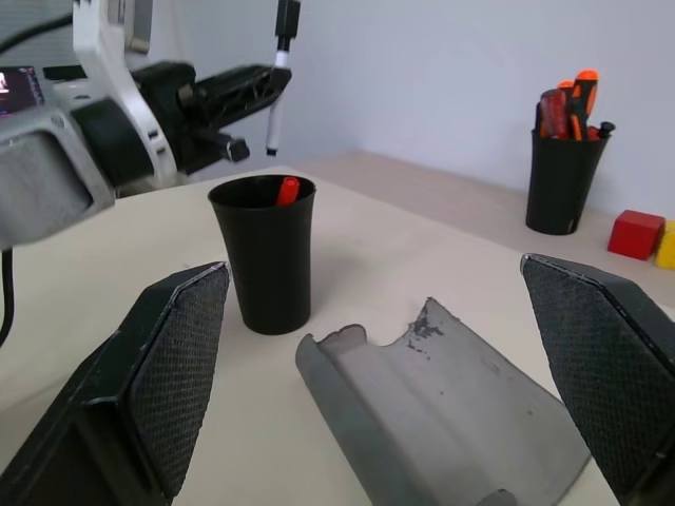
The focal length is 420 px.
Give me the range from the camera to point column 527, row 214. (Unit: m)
Around 0.510 metres.
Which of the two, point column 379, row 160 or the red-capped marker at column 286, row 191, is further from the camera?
Point column 379, row 160.
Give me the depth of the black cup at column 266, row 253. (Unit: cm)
Around 28.8 centimetres.
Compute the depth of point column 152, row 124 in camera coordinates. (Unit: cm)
Around 21.6 centimetres.
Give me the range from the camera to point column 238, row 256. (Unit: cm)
Around 29.9 centimetres.
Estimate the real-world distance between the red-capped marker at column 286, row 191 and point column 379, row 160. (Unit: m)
Around 0.570 metres.
